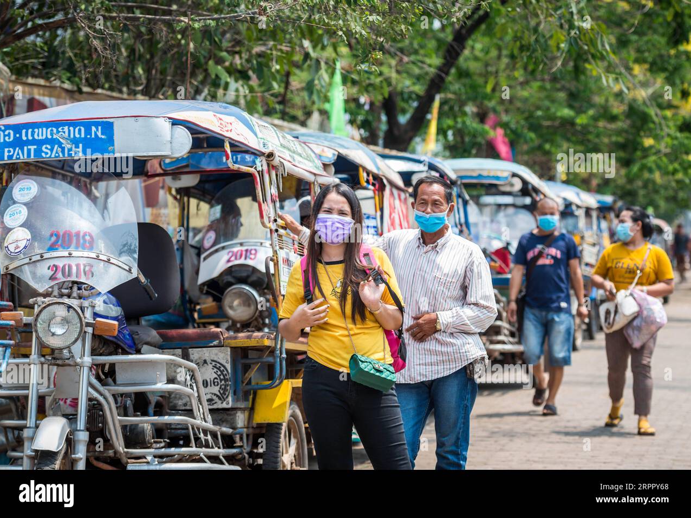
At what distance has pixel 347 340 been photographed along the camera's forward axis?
4055 millimetres

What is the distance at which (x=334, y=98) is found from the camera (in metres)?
13.5

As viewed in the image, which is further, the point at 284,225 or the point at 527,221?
the point at 527,221

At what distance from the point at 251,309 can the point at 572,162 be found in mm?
17676

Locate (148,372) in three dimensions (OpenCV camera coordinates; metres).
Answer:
(-1.08, 0.62, 5.06)

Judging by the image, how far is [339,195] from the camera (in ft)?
13.8

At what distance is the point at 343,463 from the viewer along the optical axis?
4078mm

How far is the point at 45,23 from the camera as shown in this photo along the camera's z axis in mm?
7515

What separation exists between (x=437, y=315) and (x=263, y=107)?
842cm

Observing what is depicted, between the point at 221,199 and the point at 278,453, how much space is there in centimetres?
224

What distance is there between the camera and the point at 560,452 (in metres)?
7.63

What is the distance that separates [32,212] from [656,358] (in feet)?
34.4

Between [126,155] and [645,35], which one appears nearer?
[126,155]

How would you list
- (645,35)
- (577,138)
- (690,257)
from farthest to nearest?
(690,257)
(577,138)
(645,35)

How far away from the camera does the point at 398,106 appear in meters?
17.4

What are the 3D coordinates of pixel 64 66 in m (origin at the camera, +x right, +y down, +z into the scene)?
(-2.90, -1.99, 9.52)

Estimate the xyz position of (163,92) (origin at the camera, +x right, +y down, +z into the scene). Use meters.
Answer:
(-2.07, -1.89, 10.48)

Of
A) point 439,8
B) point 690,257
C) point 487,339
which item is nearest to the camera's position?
point 439,8

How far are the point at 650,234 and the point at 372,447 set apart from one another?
17.0 feet

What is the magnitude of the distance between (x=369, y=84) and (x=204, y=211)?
5134mm

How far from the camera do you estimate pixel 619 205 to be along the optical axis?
2492cm

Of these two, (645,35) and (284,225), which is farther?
(645,35)

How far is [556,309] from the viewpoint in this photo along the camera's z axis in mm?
9090
